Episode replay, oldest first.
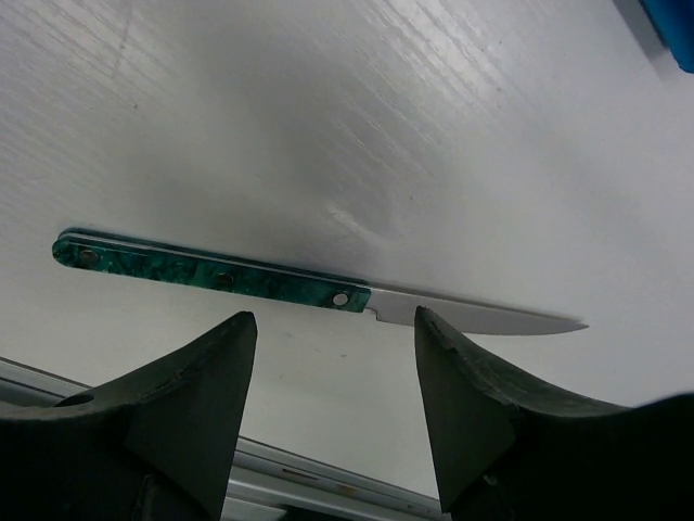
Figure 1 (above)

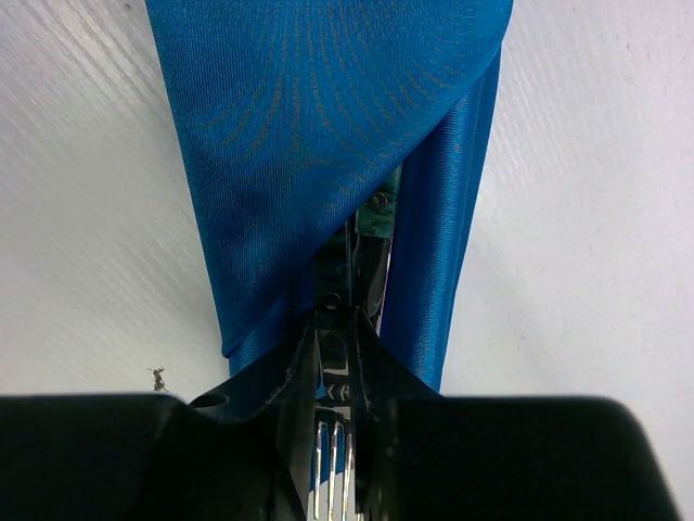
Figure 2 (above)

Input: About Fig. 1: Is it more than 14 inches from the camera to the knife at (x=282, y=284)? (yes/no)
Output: No
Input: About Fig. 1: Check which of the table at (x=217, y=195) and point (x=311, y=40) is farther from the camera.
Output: The table at (x=217, y=195)
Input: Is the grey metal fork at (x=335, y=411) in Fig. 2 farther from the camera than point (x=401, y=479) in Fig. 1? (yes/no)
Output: No
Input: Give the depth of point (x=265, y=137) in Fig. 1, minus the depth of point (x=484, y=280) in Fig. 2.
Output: -1.2 inches
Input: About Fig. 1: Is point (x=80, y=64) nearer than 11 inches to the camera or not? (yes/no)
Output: Yes
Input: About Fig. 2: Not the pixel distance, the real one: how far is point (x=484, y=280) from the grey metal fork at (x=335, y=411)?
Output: 3.0 inches
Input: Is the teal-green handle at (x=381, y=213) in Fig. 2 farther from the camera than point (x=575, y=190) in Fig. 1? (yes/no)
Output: No
